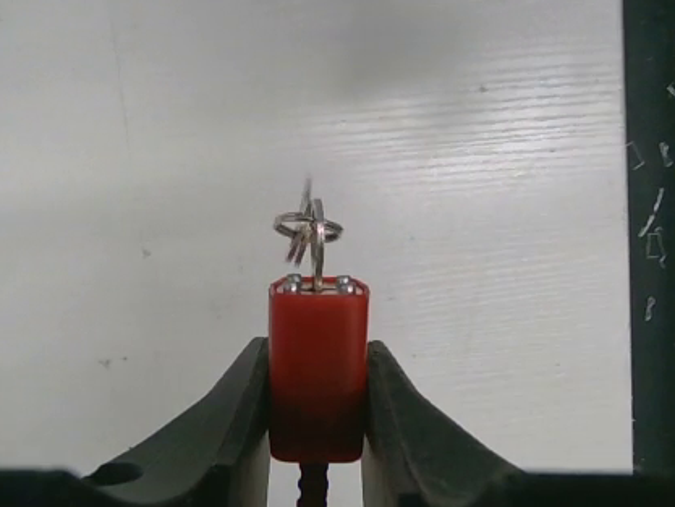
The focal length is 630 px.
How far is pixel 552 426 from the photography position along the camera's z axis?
0.323 m

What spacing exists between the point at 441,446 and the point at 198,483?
34 millimetres

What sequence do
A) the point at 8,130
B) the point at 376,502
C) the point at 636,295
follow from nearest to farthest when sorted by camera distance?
the point at 376,502, the point at 8,130, the point at 636,295

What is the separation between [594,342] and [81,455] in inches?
10.66

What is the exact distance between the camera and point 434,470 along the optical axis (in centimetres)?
7.5

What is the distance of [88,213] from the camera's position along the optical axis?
12.08 inches

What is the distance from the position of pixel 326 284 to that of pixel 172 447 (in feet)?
0.141

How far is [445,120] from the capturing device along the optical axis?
303mm

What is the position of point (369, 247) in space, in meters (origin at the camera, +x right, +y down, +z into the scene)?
(0.016, -0.003, 0.310)

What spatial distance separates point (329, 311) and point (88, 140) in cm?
23.5

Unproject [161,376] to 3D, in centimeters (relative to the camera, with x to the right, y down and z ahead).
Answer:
(-9.0, 6.3, 31.8)

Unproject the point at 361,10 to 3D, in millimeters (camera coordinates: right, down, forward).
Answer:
(11, -113, 296)

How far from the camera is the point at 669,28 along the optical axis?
12.40 inches

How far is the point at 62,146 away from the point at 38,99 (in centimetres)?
2.4

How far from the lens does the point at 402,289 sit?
0.313 metres

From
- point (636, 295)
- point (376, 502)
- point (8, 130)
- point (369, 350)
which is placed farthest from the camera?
point (636, 295)

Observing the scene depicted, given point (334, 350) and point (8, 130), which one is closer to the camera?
point (334, 350)

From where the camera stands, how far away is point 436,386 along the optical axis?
12.59 inches

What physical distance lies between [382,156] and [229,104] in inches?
3.04

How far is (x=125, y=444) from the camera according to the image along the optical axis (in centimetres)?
32.3

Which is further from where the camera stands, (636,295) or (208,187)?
(636,295)

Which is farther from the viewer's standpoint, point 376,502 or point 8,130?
point 8,130

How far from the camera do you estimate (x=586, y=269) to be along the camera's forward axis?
313mm
